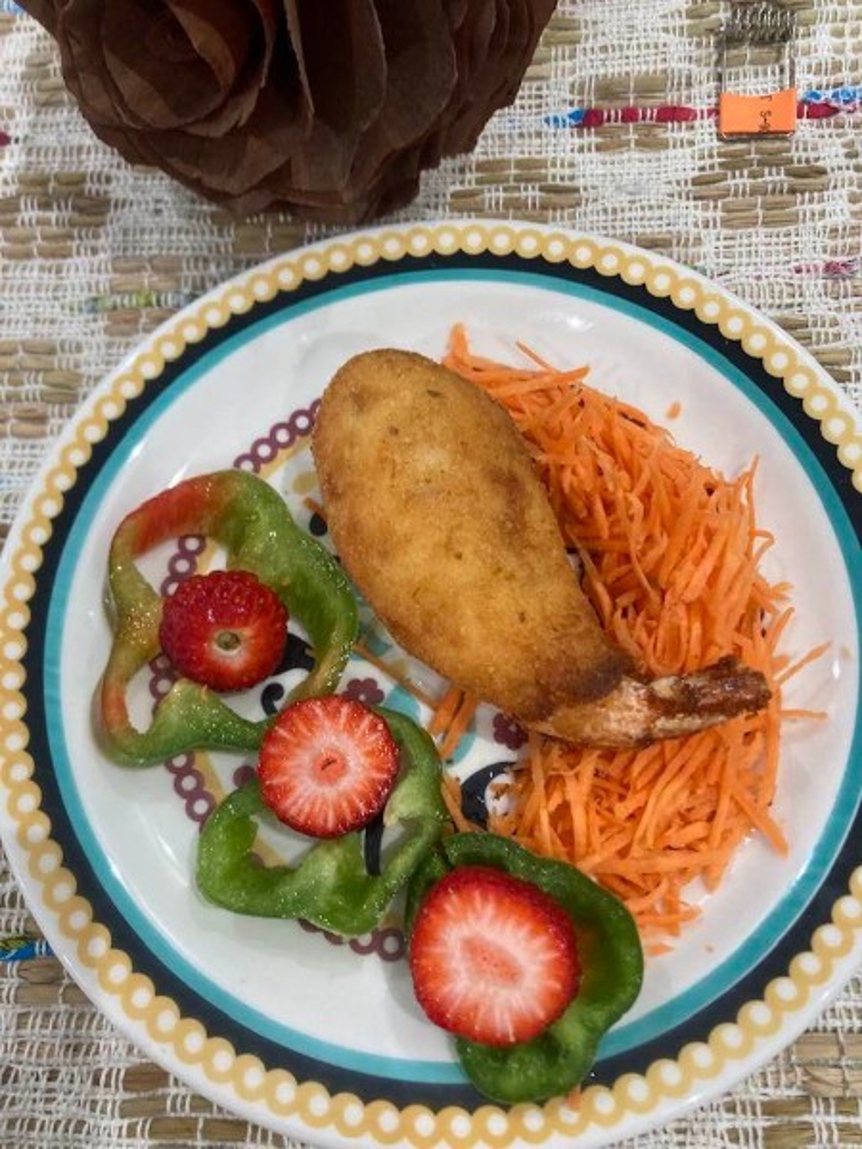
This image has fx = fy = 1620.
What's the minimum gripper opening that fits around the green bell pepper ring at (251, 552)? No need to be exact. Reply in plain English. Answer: Side to side, the width of the green bell pepper ring at (251, 552) is about 64 millimeters.
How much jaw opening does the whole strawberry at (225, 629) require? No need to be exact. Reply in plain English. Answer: To fit around the whole strawberry at (225, 629), the fingers should spread 30 millimeters.
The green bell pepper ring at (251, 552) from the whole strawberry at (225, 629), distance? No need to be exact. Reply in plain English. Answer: The green bell pepper ring at (251, 552) and the whole strawberry at (225, 629) sit about 24 millimeters from each other.
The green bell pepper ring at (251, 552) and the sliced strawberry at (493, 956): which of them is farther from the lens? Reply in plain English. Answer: Between the green bell pepper ring at (251, 552) and the sliced strawberry at (493, 956), the object deeper in the scene is the green bell pepper ring.
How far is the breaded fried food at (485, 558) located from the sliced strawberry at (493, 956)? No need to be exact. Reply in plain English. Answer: The distance separating the breaded fried food at (485, 558) and the sliced strawberry at (493, 956) is roughly 89 millimeters.
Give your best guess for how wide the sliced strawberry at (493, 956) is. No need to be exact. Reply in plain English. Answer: To grasp the sliced strawberry at (493, 956), the gripper must open about 39 millimeters.
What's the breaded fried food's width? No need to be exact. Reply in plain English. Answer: In reality, the breaded fried food is 47 millimeters wide.
